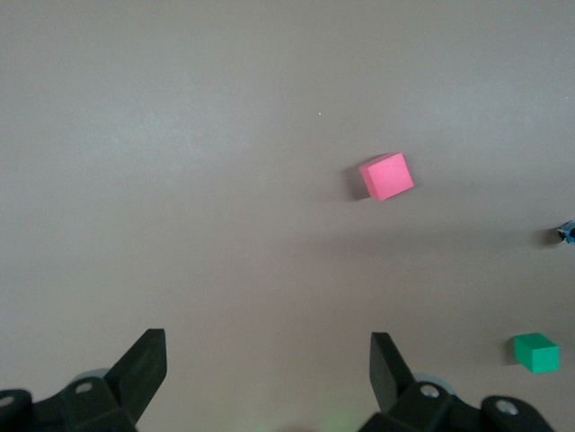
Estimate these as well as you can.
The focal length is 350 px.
To touch the green foam cube near x=535, y=351 and then the red foam cube near x=386, y=175, should the gripper travel to the left or right?
Answer: left
If you cut the photo in half but wanted to keep the red foam cube near x=386, y=175, which half would you throw away, left or right?
Answer: left
